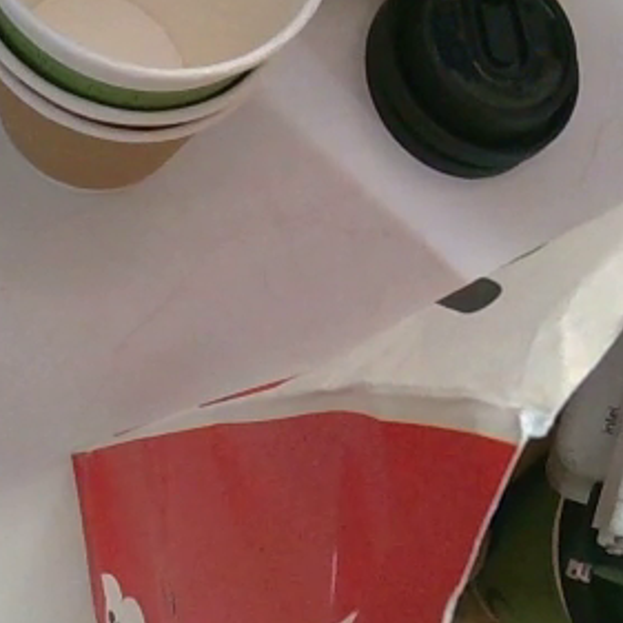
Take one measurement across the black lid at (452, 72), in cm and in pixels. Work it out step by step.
Actual size: about 8.5 cm
Edge pixels: (378, 110), (564, 16)
Size in the image = sqrt((564 - 378)^2 + (110 - 16)^2) = 208 px
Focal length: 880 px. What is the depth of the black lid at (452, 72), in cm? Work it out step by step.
Distance = focal length * actual size / size in the image = 880 * 8.5 / 208 = 36.0 cm
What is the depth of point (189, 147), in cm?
32.9
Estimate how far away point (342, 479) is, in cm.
7.6
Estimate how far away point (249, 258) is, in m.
0.333
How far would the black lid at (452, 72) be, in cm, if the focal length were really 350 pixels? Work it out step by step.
Distance = focal length * actual size / size in the image = 350 * 8.5 / 208 = 14.3 cm
